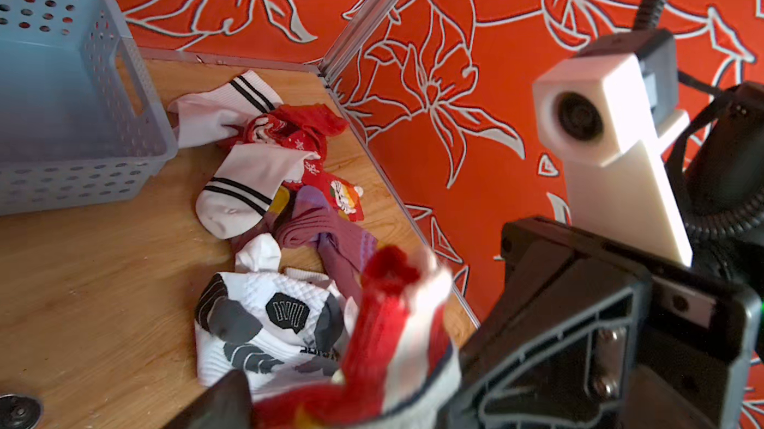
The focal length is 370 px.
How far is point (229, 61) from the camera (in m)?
0.607
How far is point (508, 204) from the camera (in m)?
0.704
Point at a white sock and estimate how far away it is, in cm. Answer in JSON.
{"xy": [234, 200], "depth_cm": 41.3}
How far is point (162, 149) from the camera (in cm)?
34.8
